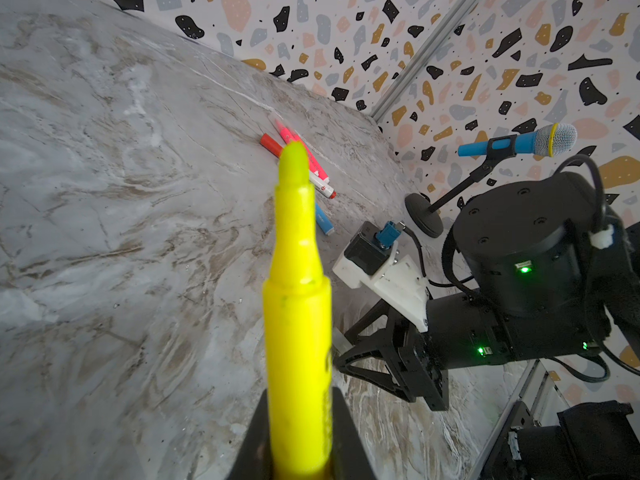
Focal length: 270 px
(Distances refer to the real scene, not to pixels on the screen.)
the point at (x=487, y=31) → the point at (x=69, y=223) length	871 mm
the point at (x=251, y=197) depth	349 mm
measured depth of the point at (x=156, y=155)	294 mm
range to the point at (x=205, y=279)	254 mm
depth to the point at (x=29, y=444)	141 mm
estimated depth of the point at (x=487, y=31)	668 mm
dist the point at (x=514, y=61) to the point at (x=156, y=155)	761 mm
